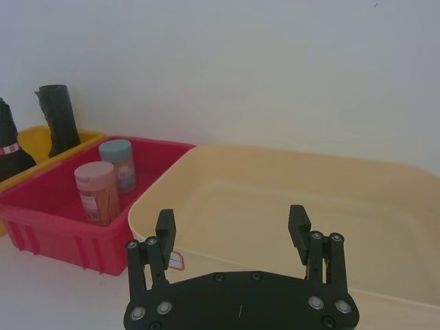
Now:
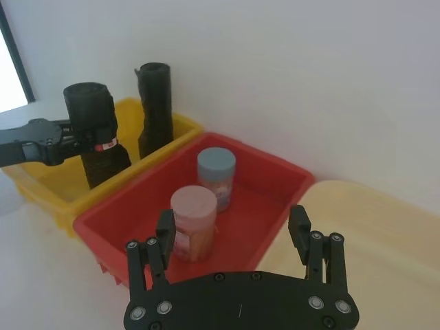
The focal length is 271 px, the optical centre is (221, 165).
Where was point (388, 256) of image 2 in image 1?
[261, 192]
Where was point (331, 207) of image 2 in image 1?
[213, 167]
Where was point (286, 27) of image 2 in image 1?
[146, 41]
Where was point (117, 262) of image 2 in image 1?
[29, 217]
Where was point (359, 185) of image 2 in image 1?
[227, 144]
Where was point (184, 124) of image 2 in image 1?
[88, 134]
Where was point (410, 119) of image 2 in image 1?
[239, 86]
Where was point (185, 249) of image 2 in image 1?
[94, 213]
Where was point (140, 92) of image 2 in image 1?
[42, 108]
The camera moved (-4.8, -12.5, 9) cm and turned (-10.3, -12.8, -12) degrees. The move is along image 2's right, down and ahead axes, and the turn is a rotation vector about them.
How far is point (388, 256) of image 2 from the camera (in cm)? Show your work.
Same point in image 1: (261, 192)
Lens distortion: small
Without the rotation = (261, 192) rotated by (10.3, 12.8, 12) degrees = (324, 158)
Shift in y = 158 - 256 = -98 px
Pixels from centre = 158 - 165 = -7 px
Depth = (focal length * move down - pixels from centre * move ahead) / shift = (271 * (-12.5) - (-7) * 9) / (-98) = (-3387.5 - (-63)) / (-98) = -3324.5 / (-98) = 33.9 cm
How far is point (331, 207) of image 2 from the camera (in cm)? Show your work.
Same point in image 1: (213, 167)
Lens distortion: small
Without the rotation = (213, 167) rotated by (10.3, 12.8, 12) degrees = (279, 122)
Shift in y = 122 - 207 = -85 px
Pixels from centre = 122 - 165 = -43 px
Depth = (focal length * move down - pixels from centre * move ahead) / shift = (271 * (-12.5) - (-43) * 9) / (-85) = (-3387.5 - (-387)) / (-85) = -3000.5 / (-85) = 35.3 cm
